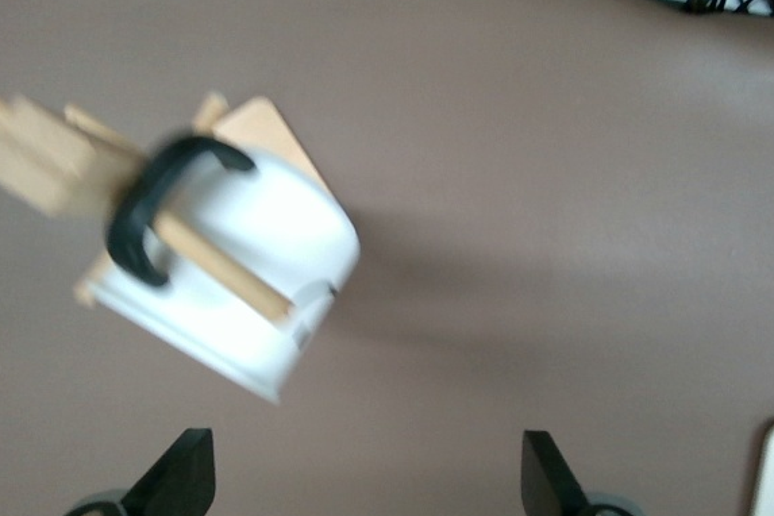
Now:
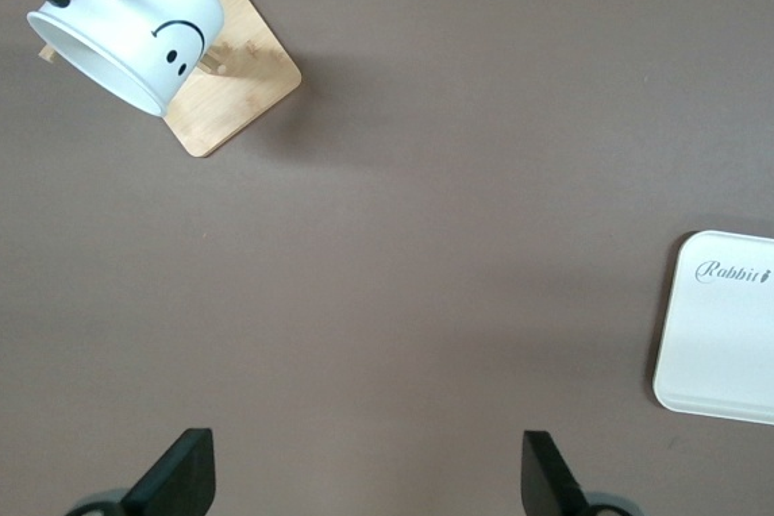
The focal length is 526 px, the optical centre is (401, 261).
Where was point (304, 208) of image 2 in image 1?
[352, 390]
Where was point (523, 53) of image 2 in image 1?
[608, 218]
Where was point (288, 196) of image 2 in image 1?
[333, 375]
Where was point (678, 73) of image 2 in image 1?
[765, 247]
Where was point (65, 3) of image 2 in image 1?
[161, 284]
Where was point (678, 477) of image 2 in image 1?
out of view
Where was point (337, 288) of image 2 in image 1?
[387, 485]
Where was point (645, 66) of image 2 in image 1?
[732, 238]
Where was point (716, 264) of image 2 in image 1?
out of view
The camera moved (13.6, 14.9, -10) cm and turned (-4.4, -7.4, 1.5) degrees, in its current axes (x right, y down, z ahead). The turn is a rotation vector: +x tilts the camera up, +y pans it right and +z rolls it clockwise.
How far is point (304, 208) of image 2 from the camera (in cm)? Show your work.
In image 1: (352, 390)
Lens distortion: small
With the camera's turn undone = (352, 390) rotated by (4.4, 7.4, -1.5) degrees = (423, 348)
Shift in y = 348 - 208 = 140 px
Pixels from centre = 348 - 261 = 87 px
Depth = (focal length · move down - pixels from centre · move ahead) / shift = (526 · 14.9 - 87 · (-10)) / 140 = (7837.4 - (-870)) / 140 = 8707.4 / 140 = 62.2 cm
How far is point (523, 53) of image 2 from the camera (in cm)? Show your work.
In image 1: (608, 218)
Lens distortion: small
With the camera's turn undone = (608, 218) rotated by (4.4, 7.4, -1.5) degrees = (692, 166)
Shift in x = 692 - 523 = 169 px
Pixels from centre = 692 - 401 = 291 px
Depth = (focal length · move right - pixels from centre · move ahead) / shift = (526 · 13.6 - 291 · (-10)) / 169 = (7153.6 - (-2910)) / 169 = 10063.6 / 169 = 59.5 cm
